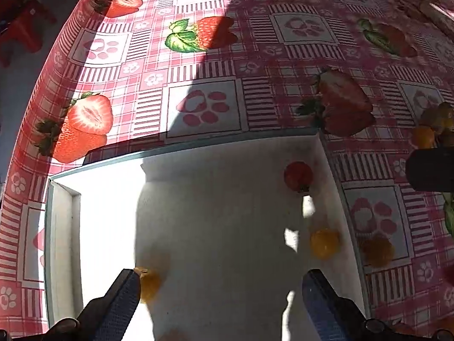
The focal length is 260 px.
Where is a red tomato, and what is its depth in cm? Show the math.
Position in the image: (297, 174)
Edges: (298, 161), (298, 192)
Span in the image = 192 - 161 = 31 px
Real span: about 2.3 cm
Distance = focal length * real span / span in the image = 260 * 2.3 / 31 = 19.3 cm
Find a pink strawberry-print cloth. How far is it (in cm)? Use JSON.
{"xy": [250, 83], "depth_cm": 23.2}
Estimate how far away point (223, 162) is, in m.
0.20
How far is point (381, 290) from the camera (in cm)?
16.4
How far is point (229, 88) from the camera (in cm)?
23.2
